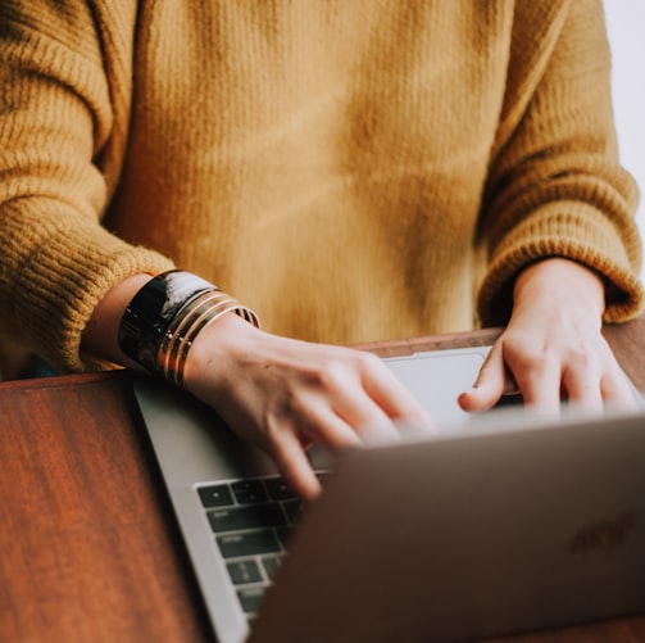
Give me the range from the camera to the gold bangle bracelet seen at (192,329). I need it in m. Reply in plain English.

The depth of the gold bangle bracelet seen at (192,329) is 0.773 metres.

What's the range from the camera to the keyboard key seen at (246,517)? I need it in m. Reply in plain English.

Relative to the camera, the keyboard key seen at (246,517) sits at a depth of 0.671 metres.

How far does the camera sit from the spot at pixel (209,19)? I need it in m. Reply in plain English.

The camera is separated from the spot at pixel (209,19) by 0.963 metres.

closest to cam between the spot at pixel (176,225) and the spot at pixel (507,354)? Reply in plain English.

Checking the spot at pixel (176,225) against the spot at pixel (507,354), the one with less depth is the spot at pixel (507,354).

What's the depth of the spot at pixel (162,46) in this frame? I need it in m. Reply in plain English.

In this image, the depth of the spot at pixel (162,46) is roughly 0.949 metres.

Between the gold bangle bracelet seen at (192,329) and the spot at pixel (209,19), how far is it? I need it in m. Reply in plain English.

distance from the spot at pixel (209,19) to the gold bangle bracelet seen at (192,329) is roughly 0.301 metres

Checking: how far is the spot at pixel (162,46) from the keyboard key seen at (246,517)? I need it in m. Reply in plain English.

The spot at pixel (162,46) and the keyboard key seen at (246,517) sit about 0.423 metres from each other.

Can you measure the spot at pixel (507,354) to the spot at pixel (176,225)? I need it in m. Reply in plain English.

Measured point to point, the spot at pixel (507,354) and the spot at pixel (176,225) are 0.346 metres apart.

